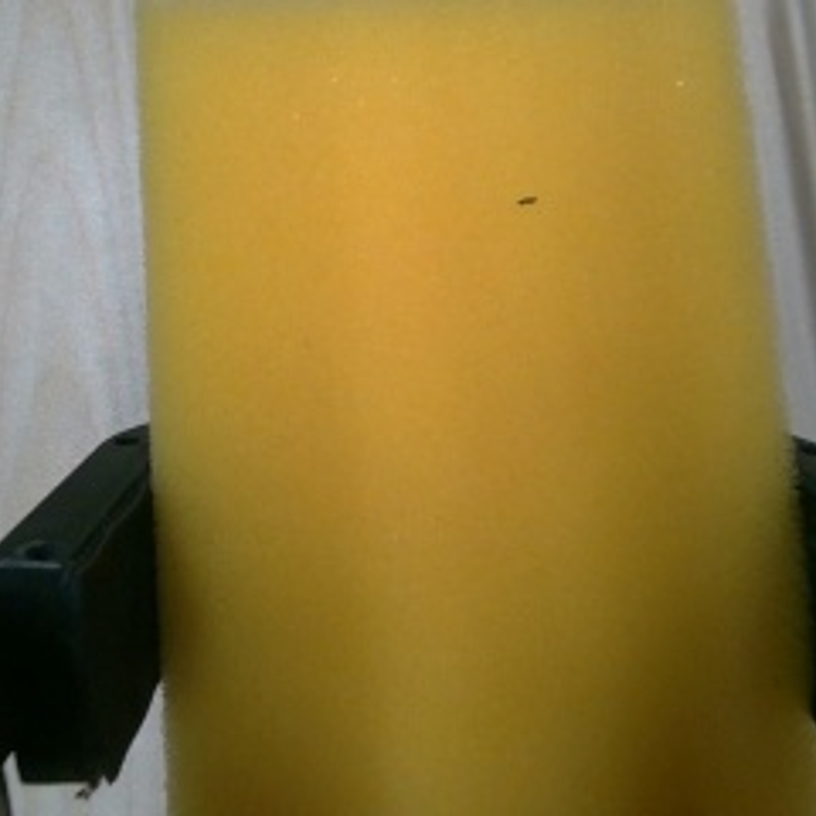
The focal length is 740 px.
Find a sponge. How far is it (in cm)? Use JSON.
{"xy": [464, 341], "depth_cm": 6.7}
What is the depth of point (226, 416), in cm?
7.2
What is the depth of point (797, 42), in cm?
14.9
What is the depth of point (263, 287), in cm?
7.0
